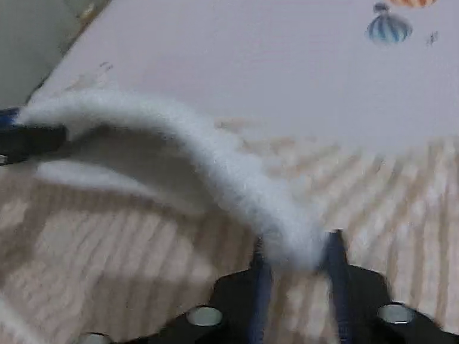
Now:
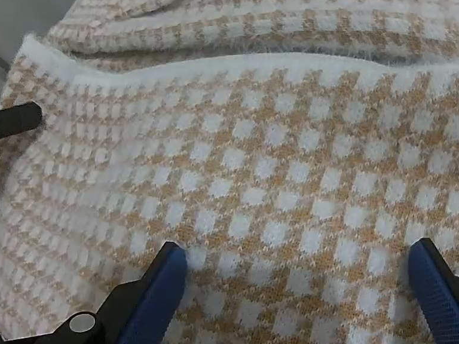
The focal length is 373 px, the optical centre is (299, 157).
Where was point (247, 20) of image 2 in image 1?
out of view
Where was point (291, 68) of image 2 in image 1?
out of view
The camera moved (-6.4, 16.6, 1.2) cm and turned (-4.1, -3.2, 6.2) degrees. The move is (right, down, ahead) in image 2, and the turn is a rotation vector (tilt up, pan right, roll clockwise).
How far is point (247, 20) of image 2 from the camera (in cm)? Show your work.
Match in image 1: out of view, so can't triangulate
Estimated depth ≈ 14.7 cm
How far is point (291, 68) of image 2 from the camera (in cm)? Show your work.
Match in image 1: out of view, so can't triangulate
Estimated depth ≈ 13.6 cm
